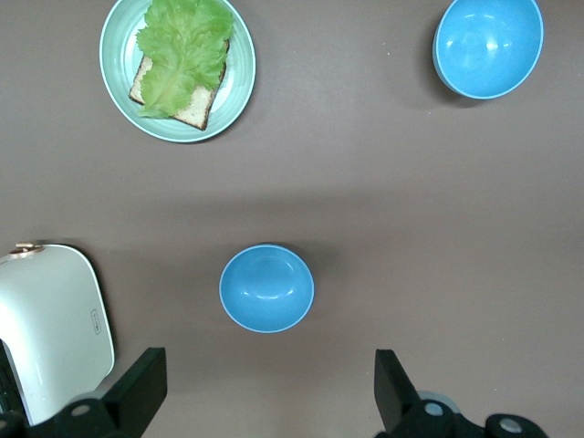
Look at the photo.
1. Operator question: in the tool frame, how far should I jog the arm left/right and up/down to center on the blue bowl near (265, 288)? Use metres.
left 0.035 and down 0.074
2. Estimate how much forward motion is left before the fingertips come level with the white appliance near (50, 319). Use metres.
0.258
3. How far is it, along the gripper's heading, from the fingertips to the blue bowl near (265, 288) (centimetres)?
38.3
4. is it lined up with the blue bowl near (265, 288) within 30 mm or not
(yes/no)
No.
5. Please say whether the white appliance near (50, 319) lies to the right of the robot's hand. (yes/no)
No.
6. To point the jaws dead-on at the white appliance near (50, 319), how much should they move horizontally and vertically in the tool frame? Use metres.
left 0.289 and down 0.079
